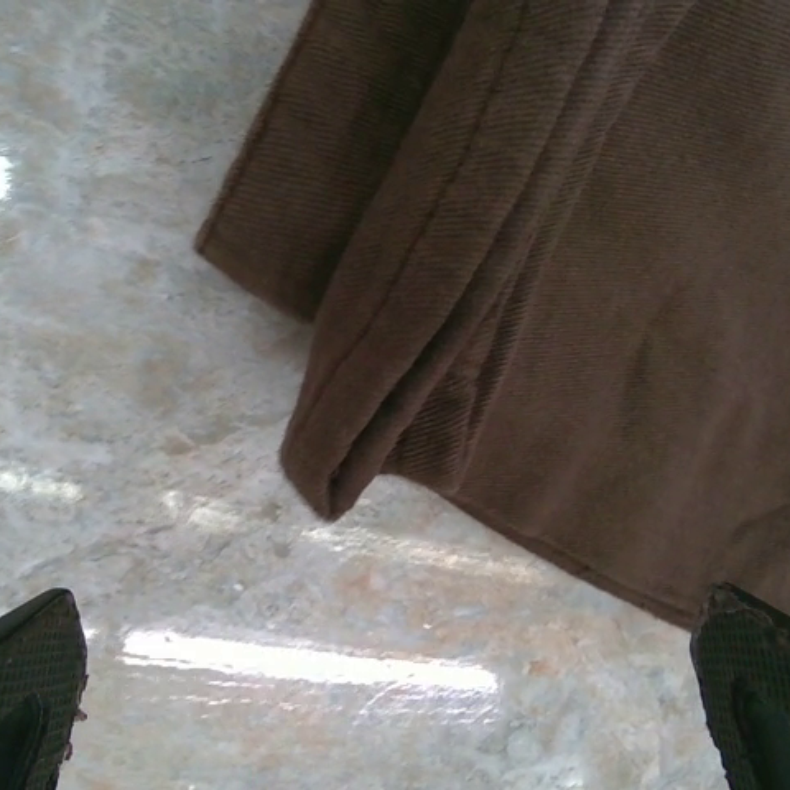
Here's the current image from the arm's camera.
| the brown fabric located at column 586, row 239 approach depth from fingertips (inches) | 4.3 |
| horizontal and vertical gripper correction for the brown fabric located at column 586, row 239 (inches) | 2.2 to the right and 1.3 up |
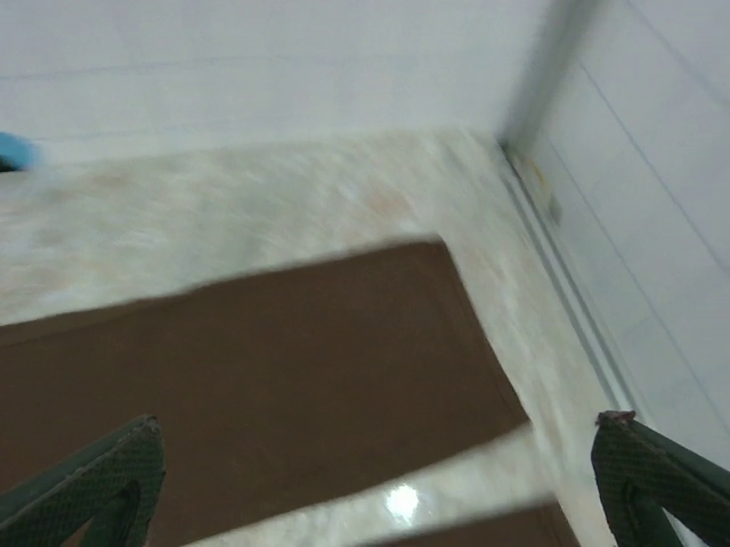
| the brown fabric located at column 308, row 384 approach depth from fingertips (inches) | 9.6 |
